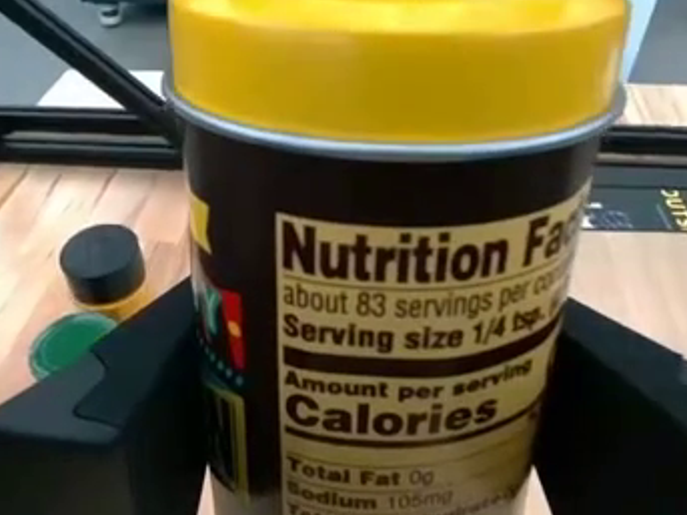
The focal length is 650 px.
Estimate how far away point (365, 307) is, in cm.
6.0
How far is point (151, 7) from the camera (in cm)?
286.0
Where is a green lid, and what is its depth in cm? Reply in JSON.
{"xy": [77, 331], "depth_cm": 32.6}
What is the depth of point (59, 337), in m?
0.323
